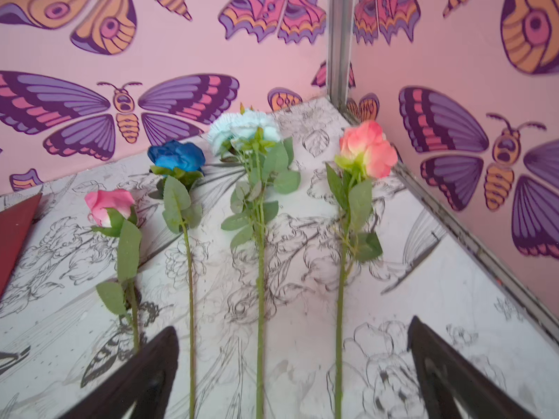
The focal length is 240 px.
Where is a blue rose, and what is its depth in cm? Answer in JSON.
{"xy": [172, 155], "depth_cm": 31.9}
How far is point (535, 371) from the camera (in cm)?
18.9
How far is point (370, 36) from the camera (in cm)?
38.2
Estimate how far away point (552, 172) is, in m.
0.211
